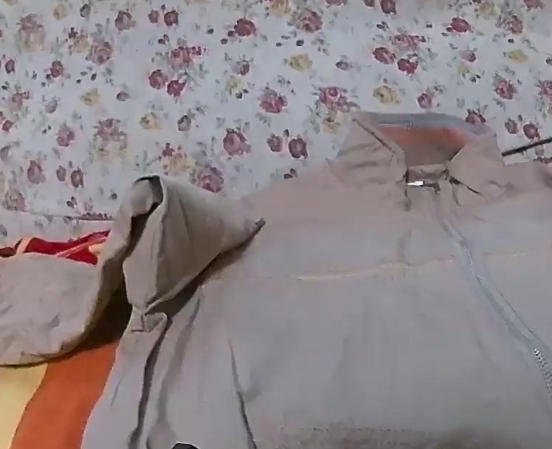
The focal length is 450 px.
3D distance between point (x=550, y=256) and point (x=364, y=50) (cm)	31.6
depth reading for point (x=364, y=50) (cm)	48.5
point (x=363, y=323) distance to camera (cm)	24.2
distance camera to point (x=315, y=354) (cm)	21.9
depth of point (x=550, y=256) (cm)	28.3
d(point (x=298, y=36), point (x=74, y=316)) (cm)	37.8
